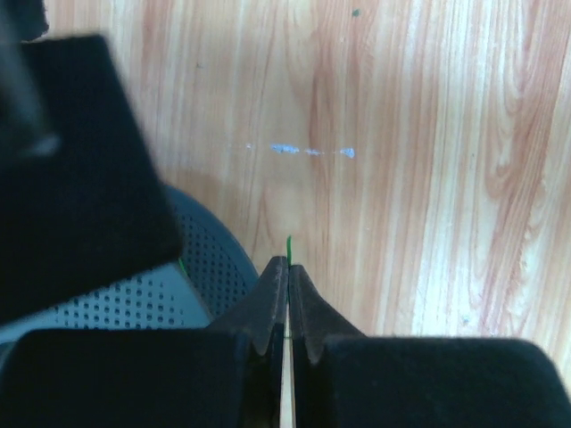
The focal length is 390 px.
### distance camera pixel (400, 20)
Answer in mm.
Maybe 178 mm.

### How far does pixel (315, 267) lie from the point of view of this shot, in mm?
Looks like 202 mm.

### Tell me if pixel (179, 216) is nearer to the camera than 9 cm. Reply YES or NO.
NO.

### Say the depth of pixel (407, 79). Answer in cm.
18.1 cm or so.

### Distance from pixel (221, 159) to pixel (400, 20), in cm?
It's about 10.9 cm.

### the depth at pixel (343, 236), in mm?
Looks like 197 mm.

